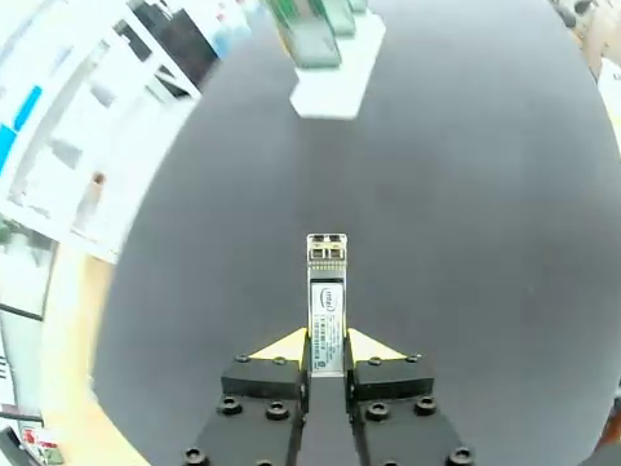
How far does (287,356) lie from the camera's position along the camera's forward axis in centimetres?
8.9

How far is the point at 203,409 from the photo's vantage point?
225mm

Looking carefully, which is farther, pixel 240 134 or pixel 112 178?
pixel 112 178

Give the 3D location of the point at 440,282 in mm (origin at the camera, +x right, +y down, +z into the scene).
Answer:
(108, 41, 205)

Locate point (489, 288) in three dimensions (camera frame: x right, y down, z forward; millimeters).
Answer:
(149, 47, 188)

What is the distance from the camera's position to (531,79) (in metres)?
0.23

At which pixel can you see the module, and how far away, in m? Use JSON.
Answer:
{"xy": [325, 293], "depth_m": 0.105}

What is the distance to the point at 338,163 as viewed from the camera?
10.91 inches

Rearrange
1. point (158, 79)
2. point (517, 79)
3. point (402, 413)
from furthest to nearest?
point (158, 79), point (517, 79), point (402, 413)

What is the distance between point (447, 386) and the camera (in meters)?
0.17

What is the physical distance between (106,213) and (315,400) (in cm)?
147.7

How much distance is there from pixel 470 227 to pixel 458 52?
274 millimetres

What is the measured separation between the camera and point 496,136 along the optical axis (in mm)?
228

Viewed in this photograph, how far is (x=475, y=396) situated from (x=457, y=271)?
0.11 meters

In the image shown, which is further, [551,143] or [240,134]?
[240,134]

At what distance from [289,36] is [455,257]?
0.926ft

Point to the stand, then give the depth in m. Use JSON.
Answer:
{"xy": [327, 94], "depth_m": 0.313}

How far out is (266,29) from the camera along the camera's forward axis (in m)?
0.45

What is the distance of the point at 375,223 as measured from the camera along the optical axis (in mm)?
242
